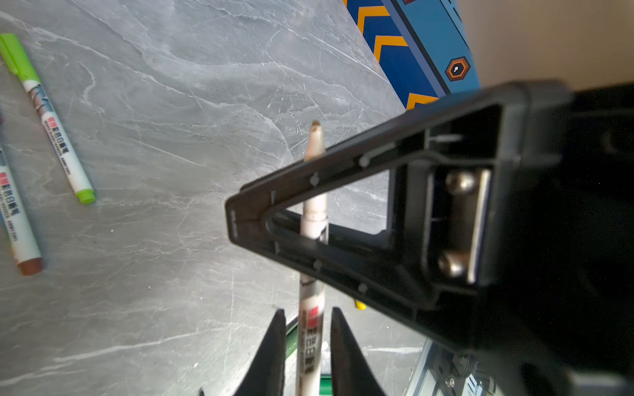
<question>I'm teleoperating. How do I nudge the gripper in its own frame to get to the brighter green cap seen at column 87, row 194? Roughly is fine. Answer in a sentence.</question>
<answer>For the tool tip to get to the brighter green cap seen at column 87, row 194, move it 17 cm left, 1 cm up and 9 cm forward.</answer>
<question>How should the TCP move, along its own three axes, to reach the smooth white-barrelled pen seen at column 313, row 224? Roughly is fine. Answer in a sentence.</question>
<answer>Measured from the fingertips in the gripper frame, the smooth white-barrelled pen seen at column 313, row 224 lies 0 cm right, 4 cm up and 0 cm forward.</answer>
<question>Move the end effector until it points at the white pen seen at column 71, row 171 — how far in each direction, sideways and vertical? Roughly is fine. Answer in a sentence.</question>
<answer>In the wrist camera view, aligning the jaws with the white pen seen at column 71, row 171 takes a move of 18 cm left and 3 cm up.</answer>
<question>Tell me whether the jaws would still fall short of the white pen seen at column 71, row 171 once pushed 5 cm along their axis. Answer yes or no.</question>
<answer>Yes.</answer>
